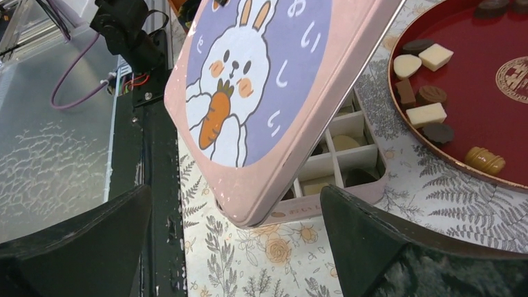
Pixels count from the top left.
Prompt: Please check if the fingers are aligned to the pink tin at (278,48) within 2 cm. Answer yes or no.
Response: No.

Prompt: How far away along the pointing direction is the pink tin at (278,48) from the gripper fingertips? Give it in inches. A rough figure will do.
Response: The pink tin at (278,48) is 3 in ahead.

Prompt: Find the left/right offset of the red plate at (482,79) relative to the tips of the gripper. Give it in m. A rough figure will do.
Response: Best guess: 0.29 m right.

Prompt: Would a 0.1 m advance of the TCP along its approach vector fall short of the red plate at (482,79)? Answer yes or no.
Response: Yes.

